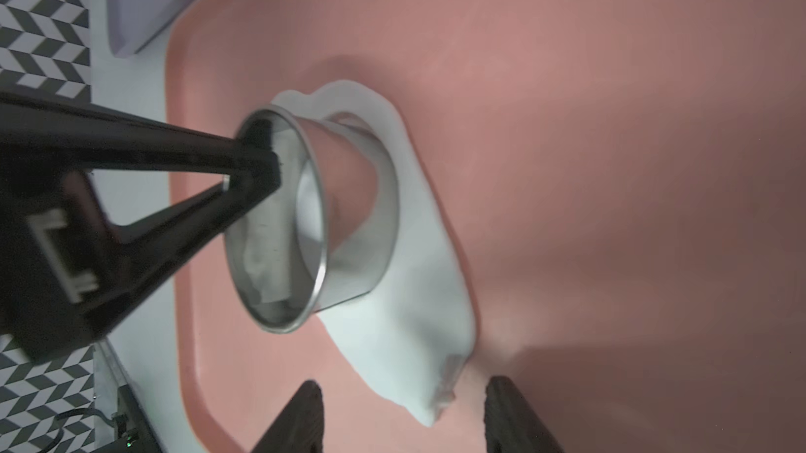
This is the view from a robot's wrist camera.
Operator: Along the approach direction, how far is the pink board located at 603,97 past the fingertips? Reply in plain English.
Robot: In the pointing direction, the distance still to close between the jaws and the pink board located at 603,97 is 1.9cm.
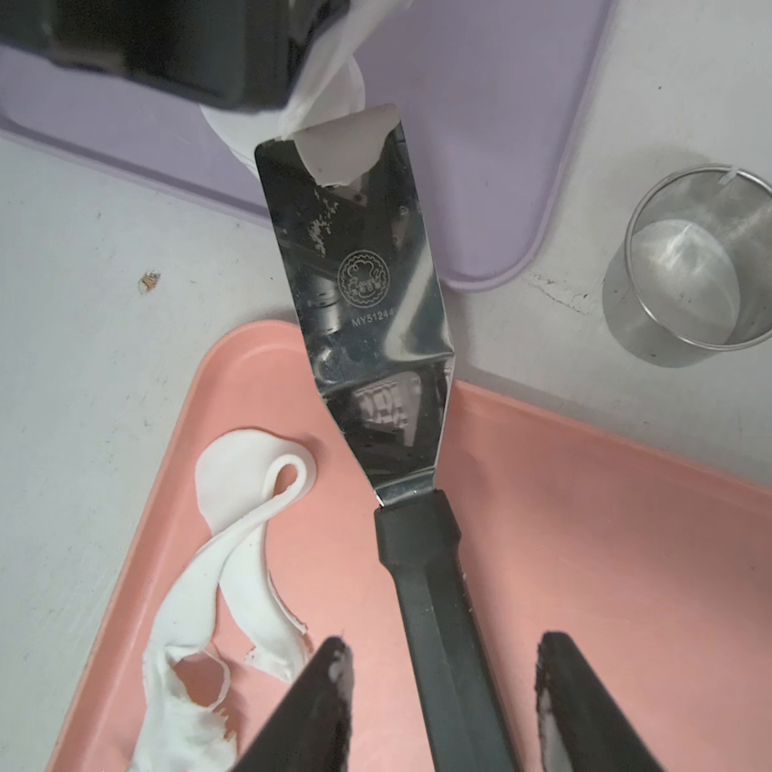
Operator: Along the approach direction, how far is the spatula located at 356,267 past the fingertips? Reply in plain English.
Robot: In the pointing direction, the distance still to close between the jaws and the spatula located at 356,267 is 10.5cm.
